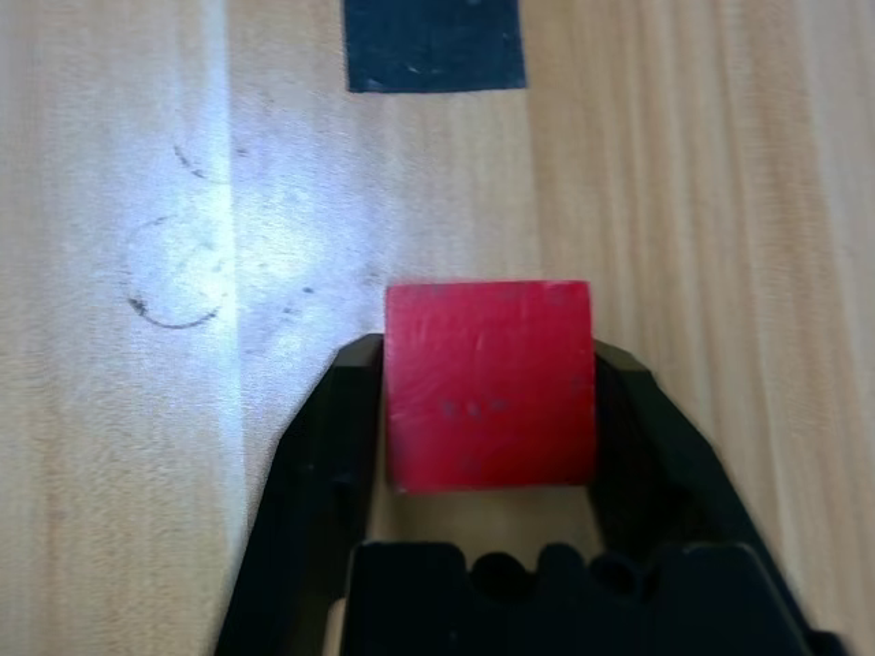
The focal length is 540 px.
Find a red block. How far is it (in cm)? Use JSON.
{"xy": [490, 361], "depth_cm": 10.7}
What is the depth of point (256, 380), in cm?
13.8
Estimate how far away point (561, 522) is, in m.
0.14
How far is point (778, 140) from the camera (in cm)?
15.5
